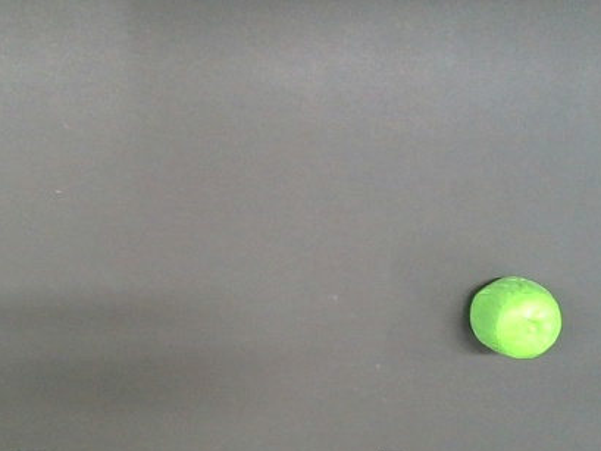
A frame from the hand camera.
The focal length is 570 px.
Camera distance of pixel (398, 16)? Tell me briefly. The camera is 0.547 m from pixel (398, 16).
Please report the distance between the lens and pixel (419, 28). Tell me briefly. Close to 0.550 m.
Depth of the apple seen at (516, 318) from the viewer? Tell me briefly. Roughly 0.521 m.
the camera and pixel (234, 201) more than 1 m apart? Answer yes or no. no
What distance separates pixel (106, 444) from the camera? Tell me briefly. About 0.578 m from the camera.
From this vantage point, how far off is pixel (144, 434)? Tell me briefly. I'd say 0.580 m.
